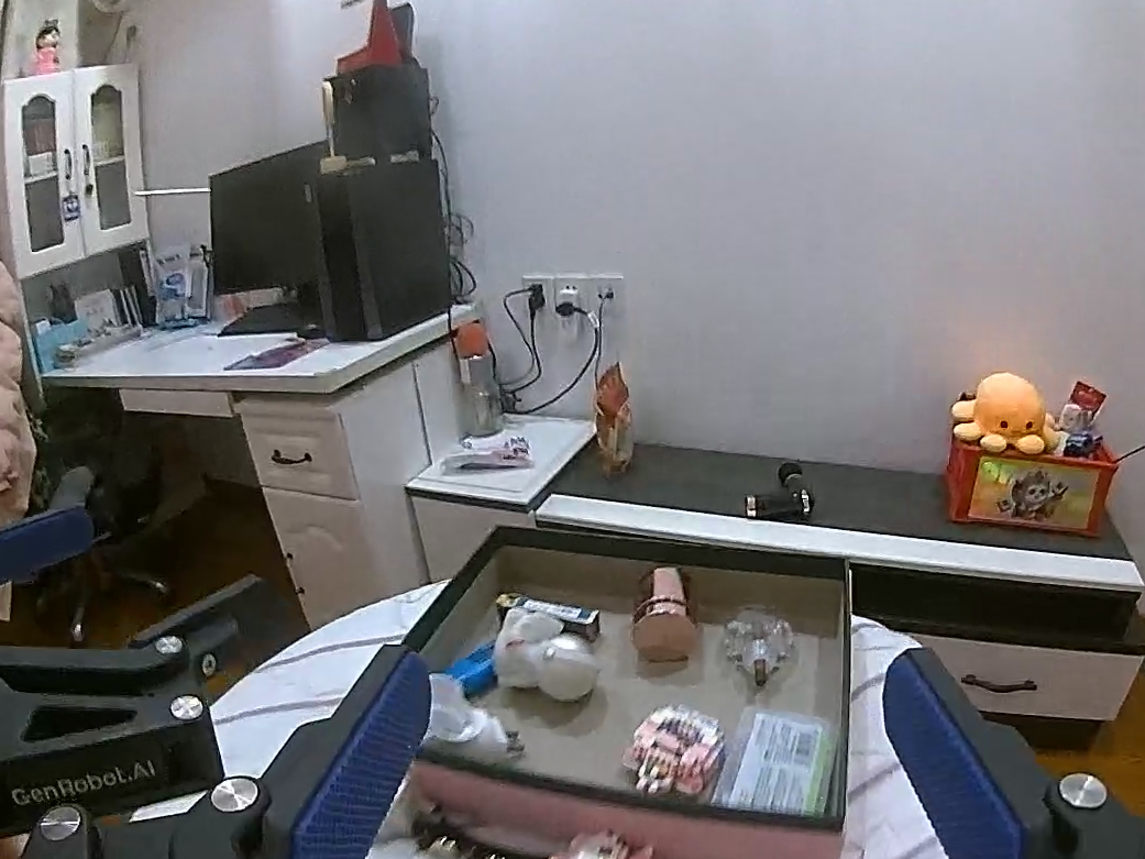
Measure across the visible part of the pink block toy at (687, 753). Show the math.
Actual span: about 5.2 cm
Edges: (630, 745), (722, 759)
Span in pixels = sqrt((722 - 630)^2 + (759 - 745)^2) = 93 px
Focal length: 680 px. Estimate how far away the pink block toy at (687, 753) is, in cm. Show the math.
Distance from the camera = focal length * actual span / span in pixels = 680 * 5.2 / 93 = 38.0 cm
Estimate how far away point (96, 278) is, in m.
1.76
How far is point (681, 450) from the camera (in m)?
1.51
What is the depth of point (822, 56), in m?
1.10
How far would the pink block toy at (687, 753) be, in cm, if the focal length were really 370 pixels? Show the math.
Distance from the camera = focal length * actual span / span in pixels = 370 * 5.2 / 93 = 20.7 cm
